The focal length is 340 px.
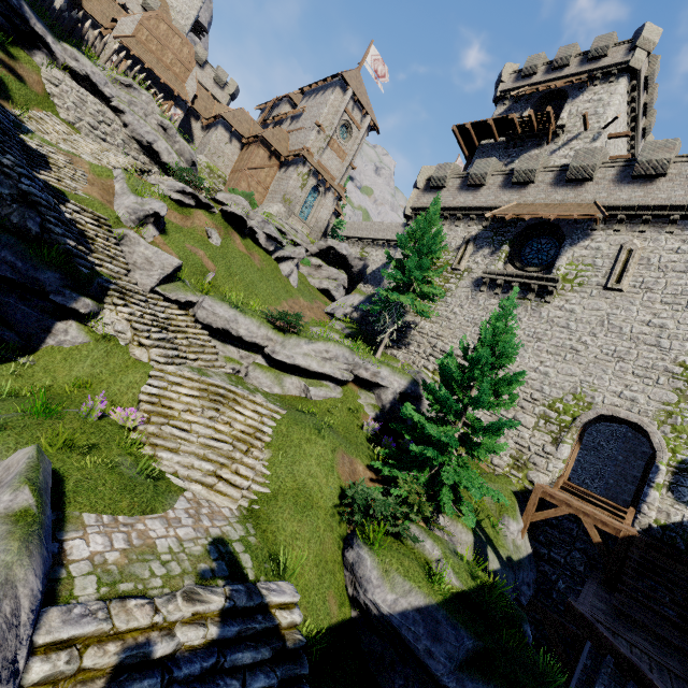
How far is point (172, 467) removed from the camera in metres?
8.46

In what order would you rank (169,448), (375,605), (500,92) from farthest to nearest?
(500,92) → (169,448) → (375,605)

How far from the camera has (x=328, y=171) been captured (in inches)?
1405

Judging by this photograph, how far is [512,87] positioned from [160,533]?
1607 inches

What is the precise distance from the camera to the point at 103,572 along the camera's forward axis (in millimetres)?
5086

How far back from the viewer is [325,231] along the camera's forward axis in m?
41.3

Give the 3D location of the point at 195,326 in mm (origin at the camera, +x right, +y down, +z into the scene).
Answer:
(-6154, -733, 14219)

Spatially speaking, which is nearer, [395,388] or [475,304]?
[395,388]

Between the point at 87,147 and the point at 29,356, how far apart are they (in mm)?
14156

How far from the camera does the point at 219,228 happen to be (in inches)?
833

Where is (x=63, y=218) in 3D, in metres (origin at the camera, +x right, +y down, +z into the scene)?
(-9.09, -4.07, 11.17)

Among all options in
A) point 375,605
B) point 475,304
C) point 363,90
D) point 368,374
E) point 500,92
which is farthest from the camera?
point 363,90

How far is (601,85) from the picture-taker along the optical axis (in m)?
26.5

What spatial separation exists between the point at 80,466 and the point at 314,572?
18.0 feet

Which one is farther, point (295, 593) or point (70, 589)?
point (295, 593)

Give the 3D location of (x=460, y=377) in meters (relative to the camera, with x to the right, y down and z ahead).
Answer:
(3.76, 1.09, 11.10)

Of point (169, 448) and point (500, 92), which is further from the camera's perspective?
point (500, 92)

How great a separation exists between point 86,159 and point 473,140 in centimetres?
3032

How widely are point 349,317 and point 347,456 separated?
50.0 feet

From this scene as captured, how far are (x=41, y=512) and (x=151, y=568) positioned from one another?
192cm

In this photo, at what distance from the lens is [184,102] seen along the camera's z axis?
30594 millimetres

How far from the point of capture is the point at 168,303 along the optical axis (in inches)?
540

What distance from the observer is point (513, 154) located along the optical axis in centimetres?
2928
